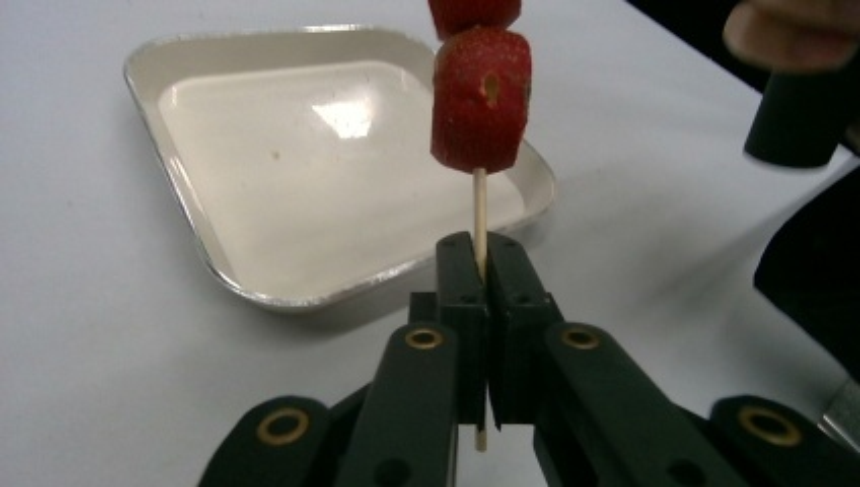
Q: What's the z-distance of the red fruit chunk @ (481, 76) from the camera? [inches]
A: 2.8 inches
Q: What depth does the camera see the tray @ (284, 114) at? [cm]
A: 20.6 centimeters
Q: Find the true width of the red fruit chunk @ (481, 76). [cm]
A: 1.6 centimeters
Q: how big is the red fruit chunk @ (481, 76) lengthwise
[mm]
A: 23 millimeters
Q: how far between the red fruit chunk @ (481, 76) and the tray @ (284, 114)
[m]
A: 0.157 meters
